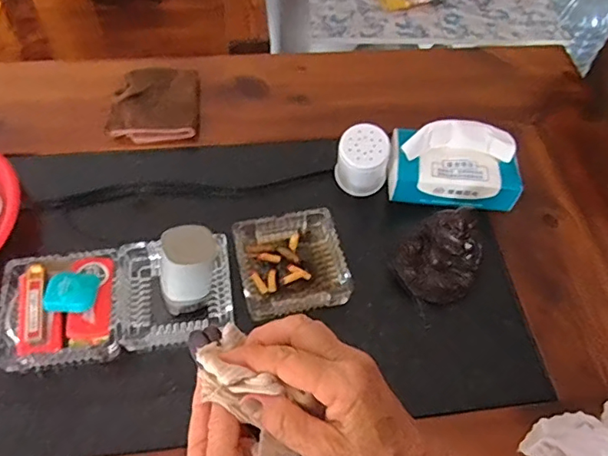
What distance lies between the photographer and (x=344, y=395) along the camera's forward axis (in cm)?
27.8

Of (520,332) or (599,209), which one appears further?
(599,209)

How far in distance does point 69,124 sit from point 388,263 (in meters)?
0.478

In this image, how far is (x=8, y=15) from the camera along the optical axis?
1.408 metres

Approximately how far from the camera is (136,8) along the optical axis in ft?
4.487

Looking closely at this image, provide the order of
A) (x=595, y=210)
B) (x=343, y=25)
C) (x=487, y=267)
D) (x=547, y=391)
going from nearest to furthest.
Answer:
(x=547, y=391) < (x=487, y=267) < (x=595, y=210) < (x=343, y=25)

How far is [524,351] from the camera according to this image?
586 millimetres

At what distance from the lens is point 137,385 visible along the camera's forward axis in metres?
0.555

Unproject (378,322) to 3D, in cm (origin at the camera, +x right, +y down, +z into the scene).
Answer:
(8.6, 10.8, 60.6)

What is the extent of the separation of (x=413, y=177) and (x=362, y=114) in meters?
0.193

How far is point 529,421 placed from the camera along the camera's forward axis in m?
0.537

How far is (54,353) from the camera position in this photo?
0.544 metres

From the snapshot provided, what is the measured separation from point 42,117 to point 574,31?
1.516 meters

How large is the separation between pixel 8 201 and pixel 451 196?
551mm

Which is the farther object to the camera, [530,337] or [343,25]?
[343,25]

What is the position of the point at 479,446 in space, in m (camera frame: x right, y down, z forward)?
(0.174, 0.216, 0.517)

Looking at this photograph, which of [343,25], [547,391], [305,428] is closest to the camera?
[305,428]

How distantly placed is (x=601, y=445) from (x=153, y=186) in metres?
0.584

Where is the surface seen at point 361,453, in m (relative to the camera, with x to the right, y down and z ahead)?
(0.030, 0.118, 0.276)

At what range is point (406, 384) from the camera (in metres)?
0.584

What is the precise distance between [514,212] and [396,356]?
0.253 m

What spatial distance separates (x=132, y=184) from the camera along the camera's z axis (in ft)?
2.313

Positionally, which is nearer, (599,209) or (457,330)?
(457,330)
